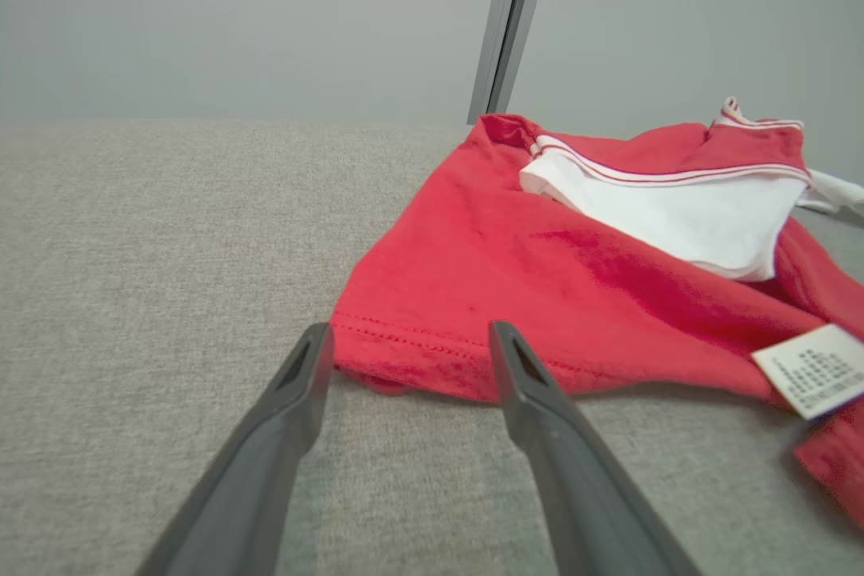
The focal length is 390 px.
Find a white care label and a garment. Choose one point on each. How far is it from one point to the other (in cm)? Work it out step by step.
White care label: at (821, 366), depth ≈ 12.3 cm
Garment: at (490, 254), depth ≈ 17.3 cm
Difference in the image plane ≈ 11.0 cm
Depth difference = 17.3 − 12.3 = 5.0 cm
Total distance = √(difference in the image plane² + depth difference²) = √(11.0² + 5.0²) = 12.1 cm
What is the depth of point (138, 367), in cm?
12.1
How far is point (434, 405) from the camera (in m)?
0.125
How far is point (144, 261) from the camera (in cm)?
15.4
